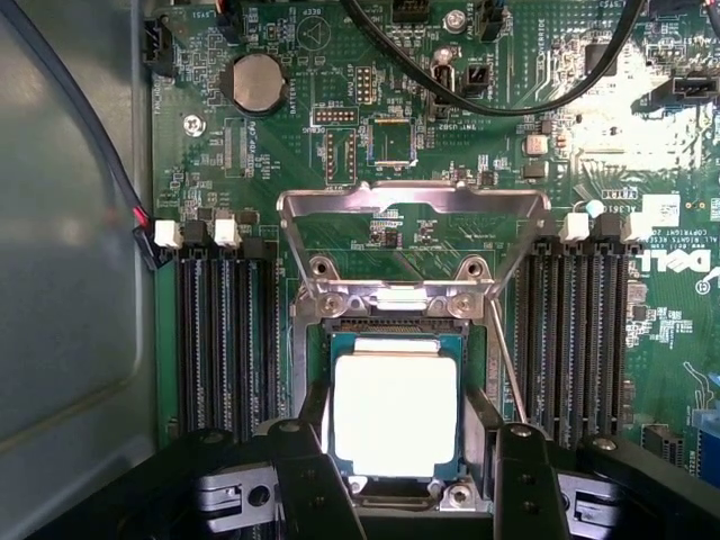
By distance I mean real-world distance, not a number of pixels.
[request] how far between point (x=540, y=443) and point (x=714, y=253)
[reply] 11.6 centimetres
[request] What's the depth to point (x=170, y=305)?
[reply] 16.5 centimetres
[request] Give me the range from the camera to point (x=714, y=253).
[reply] 15.8 centimetres
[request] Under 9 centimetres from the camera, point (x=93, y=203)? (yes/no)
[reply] No
